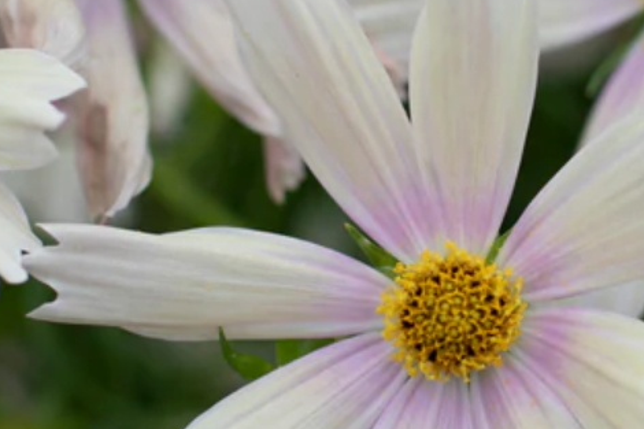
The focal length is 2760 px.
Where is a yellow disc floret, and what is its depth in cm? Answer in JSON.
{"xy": [450, 314], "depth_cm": 26.4}
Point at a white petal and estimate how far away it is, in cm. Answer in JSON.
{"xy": [204, 285], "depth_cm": 25.7}
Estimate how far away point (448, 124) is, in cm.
26.3
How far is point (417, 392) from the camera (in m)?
0.267
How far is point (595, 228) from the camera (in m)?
0.261
